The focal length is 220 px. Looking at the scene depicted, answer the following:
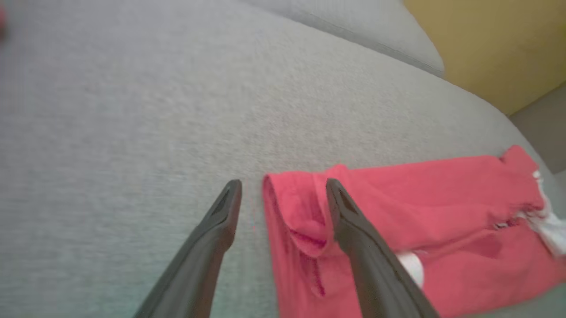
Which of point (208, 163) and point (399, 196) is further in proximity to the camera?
point (399, 196)

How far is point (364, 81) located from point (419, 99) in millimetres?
98

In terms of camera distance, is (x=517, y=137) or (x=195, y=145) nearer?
(x=195, y=145)

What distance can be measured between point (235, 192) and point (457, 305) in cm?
17.3

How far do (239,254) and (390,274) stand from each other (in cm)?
8.1

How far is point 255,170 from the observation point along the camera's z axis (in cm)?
14.5

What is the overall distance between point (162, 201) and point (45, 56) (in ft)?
0.417

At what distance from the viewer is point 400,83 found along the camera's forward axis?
0.977ft

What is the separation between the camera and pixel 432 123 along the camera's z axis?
269 millimetres

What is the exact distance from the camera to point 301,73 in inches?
8.57

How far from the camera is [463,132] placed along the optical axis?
29.4 cm

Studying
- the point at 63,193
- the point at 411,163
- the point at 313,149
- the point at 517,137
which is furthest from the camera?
the point at 517,137

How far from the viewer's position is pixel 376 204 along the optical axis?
139 millimetres

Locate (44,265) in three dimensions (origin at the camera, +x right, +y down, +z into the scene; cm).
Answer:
(-10.4, 4.2, 8.8)

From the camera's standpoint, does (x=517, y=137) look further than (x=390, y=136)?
Yes

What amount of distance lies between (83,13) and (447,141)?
0.383m

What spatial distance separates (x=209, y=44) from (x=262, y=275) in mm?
193

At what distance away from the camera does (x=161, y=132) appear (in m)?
0.133

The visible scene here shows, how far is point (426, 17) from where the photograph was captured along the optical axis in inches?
29.79

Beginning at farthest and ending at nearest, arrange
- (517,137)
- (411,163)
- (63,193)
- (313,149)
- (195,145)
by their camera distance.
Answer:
(517,137)
(411,163)
(313,149)
(195,145)
(63,193)

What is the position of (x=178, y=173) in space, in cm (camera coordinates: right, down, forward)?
(-6.1, 0.2, 12.6)

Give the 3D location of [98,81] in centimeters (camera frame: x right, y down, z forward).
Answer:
(-11.9, -5.6, 13.4)

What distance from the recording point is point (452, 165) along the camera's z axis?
0.216 m
